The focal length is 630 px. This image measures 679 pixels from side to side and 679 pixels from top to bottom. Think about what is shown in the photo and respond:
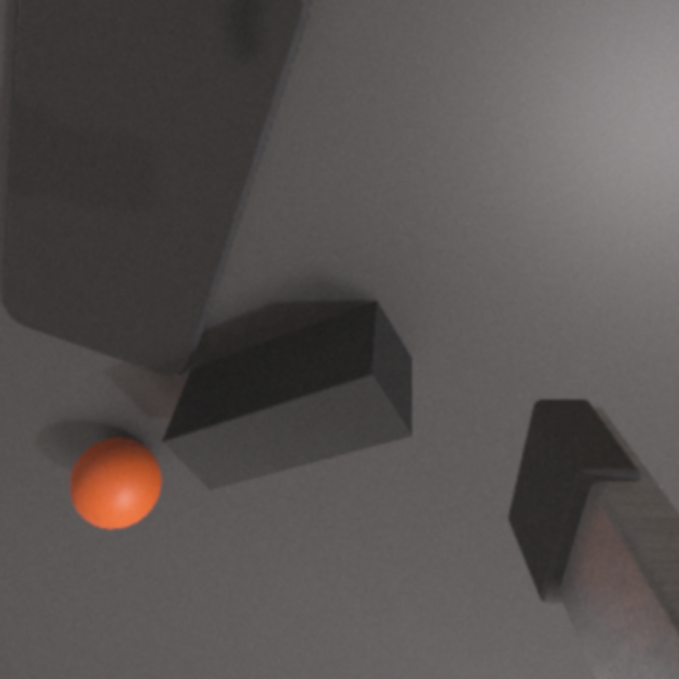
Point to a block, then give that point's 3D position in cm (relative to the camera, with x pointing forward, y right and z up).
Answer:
[295, 400], at (20.6, -1.5, -2.0)

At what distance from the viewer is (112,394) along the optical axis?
0.272 metres

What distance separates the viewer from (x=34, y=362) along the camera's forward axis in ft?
0.866

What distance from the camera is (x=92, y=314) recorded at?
0.232 meters

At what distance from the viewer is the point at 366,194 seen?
201 millimetres

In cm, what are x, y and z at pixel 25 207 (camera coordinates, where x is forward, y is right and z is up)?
(20.5, -10.6, 4.4)

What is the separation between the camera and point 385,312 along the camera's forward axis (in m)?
0.230

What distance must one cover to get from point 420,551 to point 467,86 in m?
0.232

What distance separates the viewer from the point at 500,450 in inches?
10.69

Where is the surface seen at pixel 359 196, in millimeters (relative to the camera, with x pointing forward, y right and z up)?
(201, 6, 46)

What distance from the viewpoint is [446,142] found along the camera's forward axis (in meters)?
0.188

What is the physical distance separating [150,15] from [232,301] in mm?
101

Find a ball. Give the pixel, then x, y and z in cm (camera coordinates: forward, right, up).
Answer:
[114, 482], at (26.1, -9.5, -6.0)

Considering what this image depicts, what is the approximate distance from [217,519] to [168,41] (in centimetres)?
23.7

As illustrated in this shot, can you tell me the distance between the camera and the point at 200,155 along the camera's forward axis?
0.188 metres
